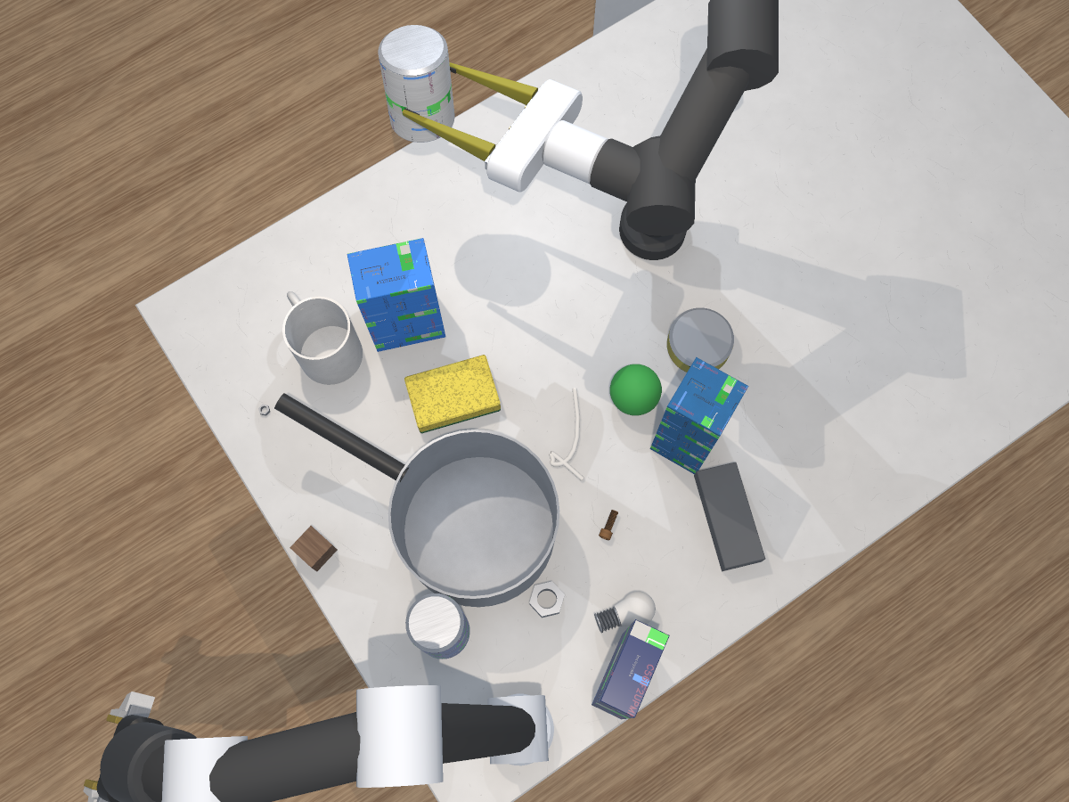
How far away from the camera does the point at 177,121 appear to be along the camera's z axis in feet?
7.73

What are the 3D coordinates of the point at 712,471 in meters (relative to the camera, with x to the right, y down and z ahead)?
(0.224, 0.089, 1.346)

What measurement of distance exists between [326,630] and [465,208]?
94.1cm

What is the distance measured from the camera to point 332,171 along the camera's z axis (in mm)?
2320

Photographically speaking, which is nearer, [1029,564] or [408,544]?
[408,544]

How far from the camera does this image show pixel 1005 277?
4.767ft

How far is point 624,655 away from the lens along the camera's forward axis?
1.12 metres

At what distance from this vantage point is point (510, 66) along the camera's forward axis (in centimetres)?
239.8

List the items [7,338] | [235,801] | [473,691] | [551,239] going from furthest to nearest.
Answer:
[7,338] > [551,239] > [473,691] > [235,801]

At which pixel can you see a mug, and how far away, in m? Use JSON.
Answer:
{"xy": [321, 338], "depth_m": 1.424}

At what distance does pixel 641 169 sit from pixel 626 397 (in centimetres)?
34.7

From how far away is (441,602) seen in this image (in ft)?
3.95

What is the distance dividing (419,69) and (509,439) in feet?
1.42

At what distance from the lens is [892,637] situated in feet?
6.65

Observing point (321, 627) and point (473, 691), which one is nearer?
point (473, 691)

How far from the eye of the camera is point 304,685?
200.2 cm

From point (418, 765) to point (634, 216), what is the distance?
1.946 ft

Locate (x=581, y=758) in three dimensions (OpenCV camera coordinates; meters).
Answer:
(0.086, 0.659, 1.963)
